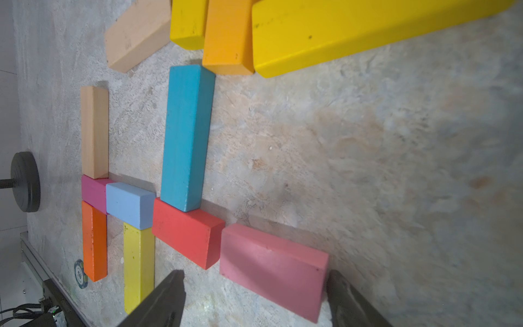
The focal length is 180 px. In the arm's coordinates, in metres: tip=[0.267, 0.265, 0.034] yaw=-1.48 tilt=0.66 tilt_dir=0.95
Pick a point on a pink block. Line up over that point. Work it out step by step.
Pink block: at (271, 272)
Where the gripper would land: (260, 271)
Gap right in the picture ≈ 0.007 m
Gap up in the picture ≈ 0.002 m
Picture right, in the arm's axes = (cos(yaw), sin(yaw)) = (cos(-1.48), sin(-1.48)) = (0.091, -0.996)
Picture up, in the arm's axes = (-sin(yaw), cos(yaw)) = (0.996, 0.091)
Move = gap right * picture right + gap up * picture up = 0.007 * (0.091, -0.996) + 0.002 * (0.996, 0.091) = (0.003, -0.007) m
Target = tip + move = (0.267, 0.265) + (0.003, -0.007) = (0.270, 0.258) m
Length of the move = sqrt(0.003^2 + (-0.007)^2) = 0.008 m
Lined up before the move (within 0.02 m)? 0.008 < 0.02, so yes
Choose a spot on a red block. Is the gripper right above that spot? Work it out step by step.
Red block: at (184, 229)
Where the gripper would land: (260, 271)
Gap right in the picture ≈ -0.060 m
Gap up in the picture ≈ 0.012 m
Picture right, in the arm's axes = (cos(yaw), sin(yaw)) = (cos(-1.48), sin(-1.48)) = (0.091, -0.996)
Picture up, in the arm's axes = (-sin(yaw), cos(yaw)) = (0.996, 0.091)
Move = gap right * picture right + gap up * picture up = -0.060 * (0.091, -0.996) + 0.012 * (0.996, 0.091) = (0.006, 0.061) m
Target = tip + move = (0.267, 0.265) + (0.006, 0.061) = (0.273, 0.326) m
Length of the move = sqrt(0.006^2 + 0.061^2) = 0.061 m
Lined up (within 0.02 m)? 0.061 >= 0.02, so no
